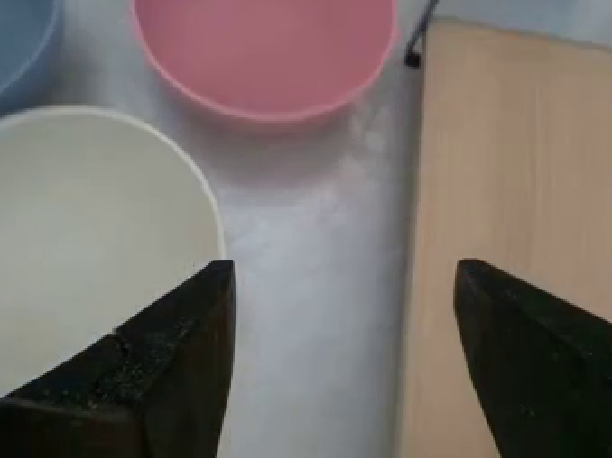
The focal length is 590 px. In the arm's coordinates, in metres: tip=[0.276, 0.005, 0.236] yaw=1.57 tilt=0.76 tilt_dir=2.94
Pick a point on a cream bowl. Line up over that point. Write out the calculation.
Cream bowl: at (55, 246)
Spot straight below the gripper: (236, 380)
Gap right in the picture: about -0.109 m
Gap up in the picture: about 0.074 m
Picture right, in the arm's axes = (cos(yaw), sin(yaw)) = (cos(1.57), sin(1.57)) = (0.001, 1.000)
Picture up, in the arm's axes = (-sin(yaw), cos(yaw)) = (-1.000, 0.001)
Move = gap right * picture right + gap up * picture up = -0.109 * (0.001, 1.000) + 0.074 * (-1.000, 0.001) = (-0.074, -0.109) m
Target = tip + move = (0.276, 0.005) + (-0.074, -0.109) = (0.202, -0.104) m
Length of the move = sqrt((-0.074)^2 + (-0.109)^2) = 0.132 m
Lined up to begin with (within 0.02 m)? 0.132 >= 0.02, so no
